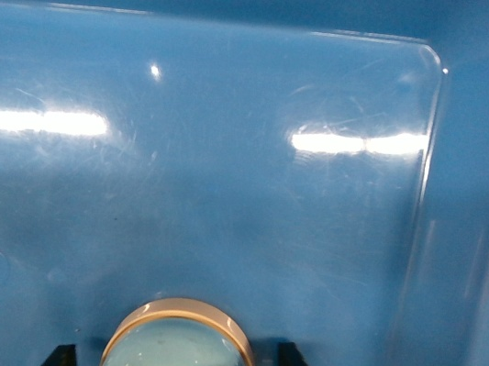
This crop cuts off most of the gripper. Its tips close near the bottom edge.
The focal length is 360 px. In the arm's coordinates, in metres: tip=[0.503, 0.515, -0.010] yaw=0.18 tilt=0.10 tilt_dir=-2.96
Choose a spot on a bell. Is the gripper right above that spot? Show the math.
Bell: pixel (180, 344)
Going straight down, the gripper lands at: (177, 350)
Error right in the image ≈ 0.007 m
Error up in the image ≈ 0.022 m
Image right, in the arm's axes = (cos(yaw), sin(yaw)) = (cos(0.18), sin(0.18)) = (0.984, 0.179)
Image up, in the arm's axes = (-sin(yaw), cos(yaw)) = (-0.179, 0.984)
Move = error right * image right + error up * image up = 0.007 * (0.984, 0.179) + 0.022 * (-0.179, 0.984) = (0.003, 0.023) m
Target = tip + move = (0.503, 0.515) + (0.003, 0.023) = (0.506, 0.538) m
Length of the move = sqrt(0.003^2 + 0.023^2) = 0.023 m
Lined up (within 0.02 m)? 0.023 >= 0.02, so no
